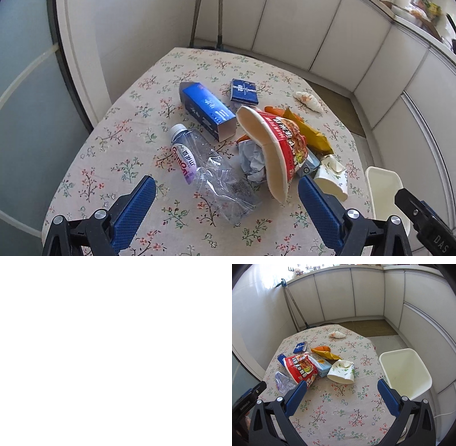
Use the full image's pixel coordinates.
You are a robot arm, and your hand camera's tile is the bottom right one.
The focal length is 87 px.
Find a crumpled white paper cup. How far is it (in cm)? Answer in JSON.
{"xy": [342, 372], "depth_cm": 27.5}
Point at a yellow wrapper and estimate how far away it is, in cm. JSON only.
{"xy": [327, 353], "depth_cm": 30.5}
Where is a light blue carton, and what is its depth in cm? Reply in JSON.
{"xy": [322, 367], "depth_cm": 28.3}
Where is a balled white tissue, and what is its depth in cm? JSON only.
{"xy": [337, 334], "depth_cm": 44.1}
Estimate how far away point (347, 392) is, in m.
0.261
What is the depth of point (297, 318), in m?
0.968
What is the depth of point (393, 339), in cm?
77.5
